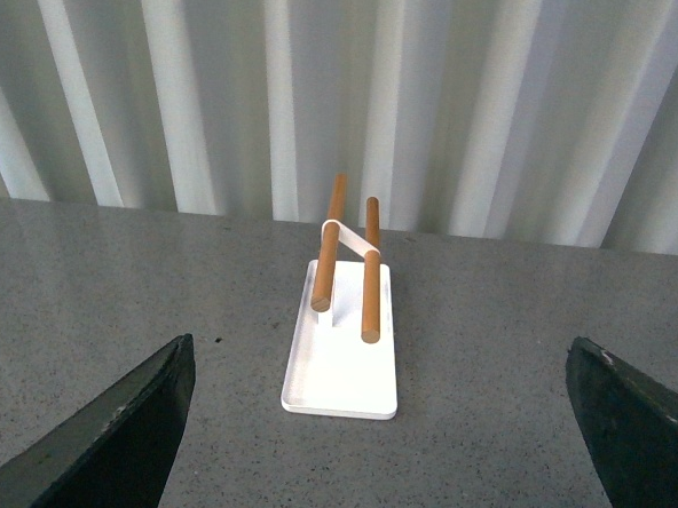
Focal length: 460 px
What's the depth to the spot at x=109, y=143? 0.680 metres
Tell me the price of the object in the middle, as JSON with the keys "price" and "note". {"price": null, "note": "The price can't be told from the photo."}
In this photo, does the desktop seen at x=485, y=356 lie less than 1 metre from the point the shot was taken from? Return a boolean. true
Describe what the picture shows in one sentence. Two brown wooden rods on a white bracket and flat white base sit on a speckled dark grey surface in front of a pale pleated backdrop, with black gripper fingers at both sides.
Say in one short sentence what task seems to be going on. The open gripper seems to be approaching an object with two wooden bars, perhaps to pick it up.
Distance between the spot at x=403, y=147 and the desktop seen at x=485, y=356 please 0.307 metres
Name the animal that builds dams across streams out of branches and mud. The beaver
